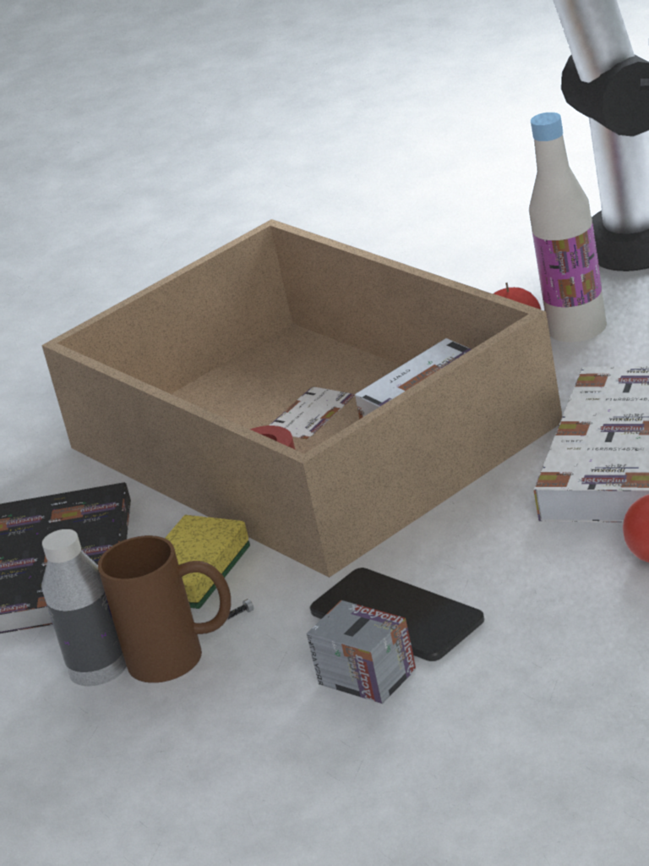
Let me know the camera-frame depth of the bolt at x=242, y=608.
6.4 ft
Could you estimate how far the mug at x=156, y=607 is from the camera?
6.1 ft
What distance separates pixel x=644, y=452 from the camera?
6.6 ft
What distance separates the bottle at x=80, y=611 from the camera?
6.2 ft
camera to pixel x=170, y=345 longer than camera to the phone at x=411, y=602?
yes
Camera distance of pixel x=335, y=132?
9.3 ft
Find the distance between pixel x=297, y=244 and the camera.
7.6 ft
